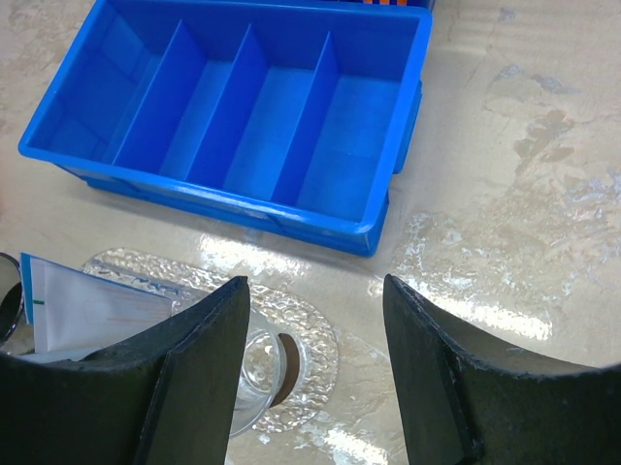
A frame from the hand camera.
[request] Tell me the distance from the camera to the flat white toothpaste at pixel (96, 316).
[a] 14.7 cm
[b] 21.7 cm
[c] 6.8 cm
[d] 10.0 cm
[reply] [b]
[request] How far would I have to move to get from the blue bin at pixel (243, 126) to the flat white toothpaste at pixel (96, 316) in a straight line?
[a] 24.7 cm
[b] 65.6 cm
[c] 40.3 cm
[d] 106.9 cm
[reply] [a]
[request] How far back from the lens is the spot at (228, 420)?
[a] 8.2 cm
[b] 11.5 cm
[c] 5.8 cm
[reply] [b]
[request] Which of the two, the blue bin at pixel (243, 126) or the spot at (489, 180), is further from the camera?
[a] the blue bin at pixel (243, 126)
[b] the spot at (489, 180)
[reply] [a]
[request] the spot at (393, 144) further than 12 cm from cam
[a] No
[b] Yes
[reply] [b]
